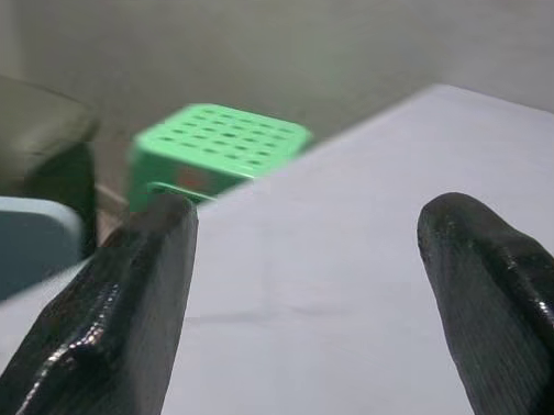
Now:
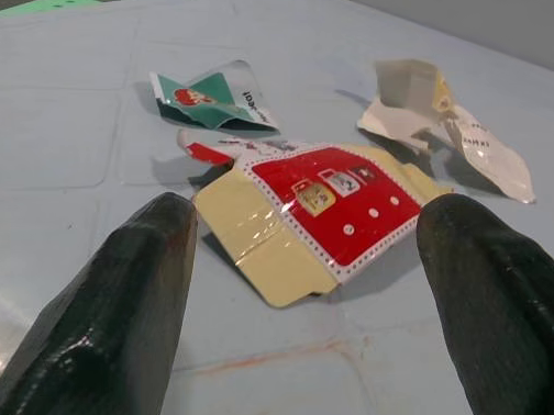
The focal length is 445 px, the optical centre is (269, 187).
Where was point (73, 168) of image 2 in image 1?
out of view
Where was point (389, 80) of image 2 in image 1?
out of view
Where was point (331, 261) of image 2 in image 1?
out of view
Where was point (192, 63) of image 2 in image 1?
hidden
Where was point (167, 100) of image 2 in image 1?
hidden
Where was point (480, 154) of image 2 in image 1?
out of view
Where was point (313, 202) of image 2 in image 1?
out of view
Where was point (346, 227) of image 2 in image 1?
out of view
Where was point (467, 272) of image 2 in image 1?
on the gripper
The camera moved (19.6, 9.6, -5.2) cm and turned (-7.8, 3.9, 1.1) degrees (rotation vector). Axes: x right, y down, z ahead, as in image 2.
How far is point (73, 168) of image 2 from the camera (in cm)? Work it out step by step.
Same point in image 1: out of view, so can't triangulate
Depth ≈ 24.2 cm
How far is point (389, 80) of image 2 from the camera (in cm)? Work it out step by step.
Same point in image 1: out of view, so can't triangulate
Depth ≈ 38.1 cm
